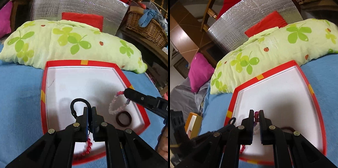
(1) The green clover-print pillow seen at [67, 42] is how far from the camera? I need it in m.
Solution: 0.245
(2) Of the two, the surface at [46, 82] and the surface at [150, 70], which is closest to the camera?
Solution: surface at [46, 82]
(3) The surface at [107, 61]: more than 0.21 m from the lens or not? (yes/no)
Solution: yes
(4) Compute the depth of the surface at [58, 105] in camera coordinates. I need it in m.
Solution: 0.168
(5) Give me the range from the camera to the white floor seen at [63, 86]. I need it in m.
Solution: 0.207
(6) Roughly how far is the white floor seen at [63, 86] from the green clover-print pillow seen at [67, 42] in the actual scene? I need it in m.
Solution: 0.154
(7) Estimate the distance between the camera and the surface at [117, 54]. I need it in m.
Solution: 0.293
